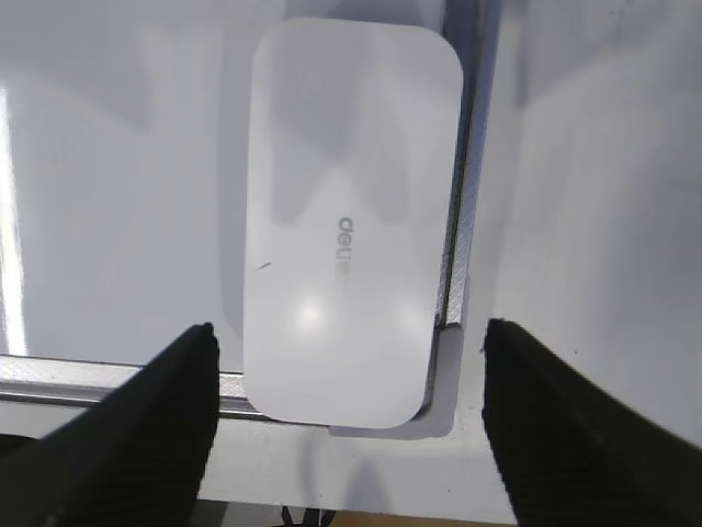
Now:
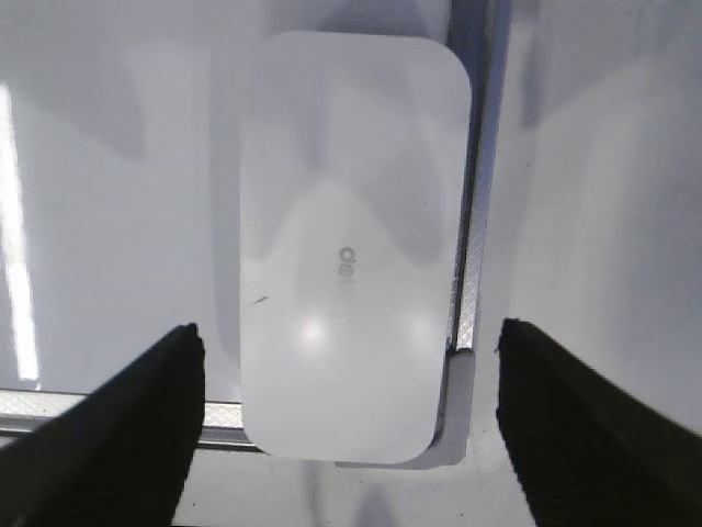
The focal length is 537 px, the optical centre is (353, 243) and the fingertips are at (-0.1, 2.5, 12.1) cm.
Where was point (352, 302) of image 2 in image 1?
[348, 278]
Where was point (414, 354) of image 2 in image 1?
[403, 331]
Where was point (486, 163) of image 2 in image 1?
[476, 147]
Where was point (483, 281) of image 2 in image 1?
[471, 262]
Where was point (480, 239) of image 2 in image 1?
[470, 220]
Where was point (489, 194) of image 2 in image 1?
[479, 177]
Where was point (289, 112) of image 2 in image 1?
[294, 91]
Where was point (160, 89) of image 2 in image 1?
[171, 68]
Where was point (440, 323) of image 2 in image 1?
[430, 299]
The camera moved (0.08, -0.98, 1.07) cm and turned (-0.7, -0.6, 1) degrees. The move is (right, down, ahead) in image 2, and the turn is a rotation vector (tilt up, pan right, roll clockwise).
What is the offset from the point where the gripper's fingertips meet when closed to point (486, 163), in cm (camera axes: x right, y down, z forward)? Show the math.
In image 1: (476, 147)
Lens distortion: small
With the camera's turn undone = (476, 147) rotated by (0.7, 0.6, -1) degrees = (480, 138)
Shift in y = 138 - 163 = -25 px
Pixels from centre = 138 - 243 = -105 px
Depth = (focal length × move down - pixels from centre × move ahead) / shift = (537 × (-0.98) - (-105) × 1.07) / (-25) = (-526.26 - (-112.35)) / (-25) = -413.91 / (-25) = 16.6 cm
Right of the camera = (x - centre x) × depth / focal length = (486 - 353) × 16.6 / 537 = 4.1 cm
Down from the camera = (y - centre y) × depth / focal length = (163 - 243) × 16.6 / 537 = -2.5 cm
From the fingertips = (right, down, depth) - fingertips = (4.1, -2.5, 16.6) - (-0.1, 2.5, 12.1) = (4.2, -5.0, 4.5) cm
Is that point where the fingertips would close? no
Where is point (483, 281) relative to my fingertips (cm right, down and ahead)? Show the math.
In image 1: (471, 262)
Lens distortion: small
With the camera's turn undone = (471, 262) rotated by (0.7, 0.6, -1) degrees = (477, 253)
Shift in y = 253 - 281 = -28 px
Pixels from centre = 253 - 243 = 10 px
Depth = (focal length × move down - pixels from centre × move ahead) / shift = (537 × (-0.98) - 10 × 1.07) / (-28) = (-526.26 - 10.7) / (-28) = -536.96 / (-28) = 19.2 cm
Right of the camera = (x - centre x) × depth / focal length = (483 - 353) × 19.2 / 537 = 4.6 cm
Down from the camera = (y - centre y) × depth / focal length = (281 - 243) × 19.2 / 537 = 1.4 cm
From the fingertips = (right, down, depth) - fingertips = (4.6, 1.4, 19.2) - (-0.1, 2.5, 12.1) = (4.7, -1.1, 7.1) cm
Is that point where the fingertips would close? no
